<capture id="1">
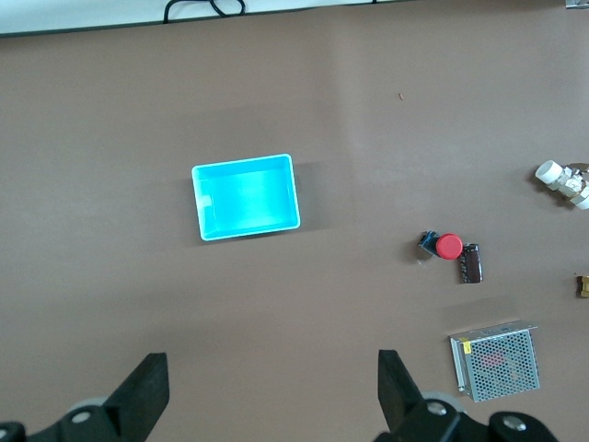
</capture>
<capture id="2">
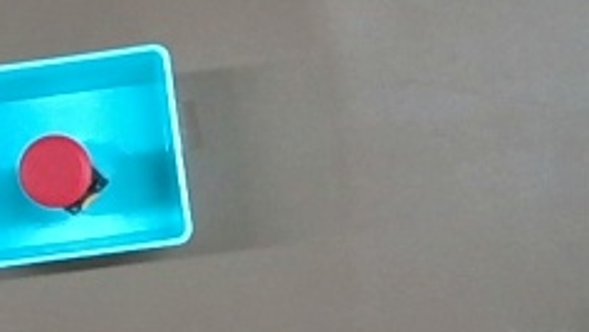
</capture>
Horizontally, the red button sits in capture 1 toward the right.
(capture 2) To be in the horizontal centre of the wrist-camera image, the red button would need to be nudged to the right.
